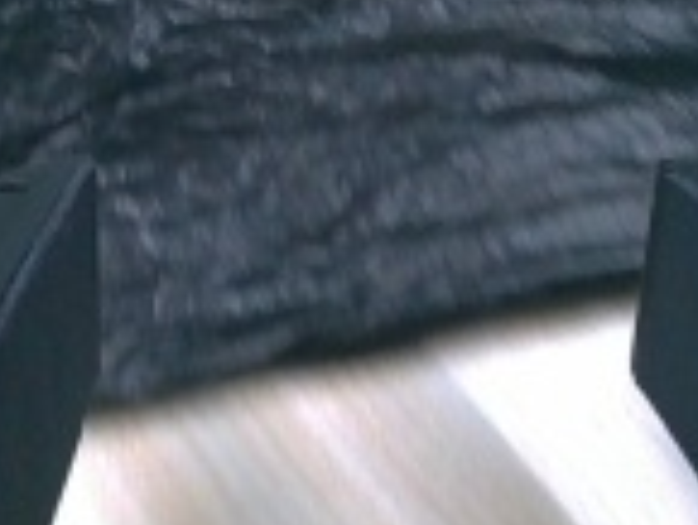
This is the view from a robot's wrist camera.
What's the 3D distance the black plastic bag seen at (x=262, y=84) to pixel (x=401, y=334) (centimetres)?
4.3 centimetres

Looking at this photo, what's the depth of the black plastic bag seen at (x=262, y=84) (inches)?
5.9 inches

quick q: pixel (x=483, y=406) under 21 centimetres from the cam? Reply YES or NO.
YES

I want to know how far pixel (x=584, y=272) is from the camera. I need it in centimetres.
13.8 centimetres

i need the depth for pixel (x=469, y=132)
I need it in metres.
0.147 metres

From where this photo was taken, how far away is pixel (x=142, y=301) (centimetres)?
13.3 centimetres

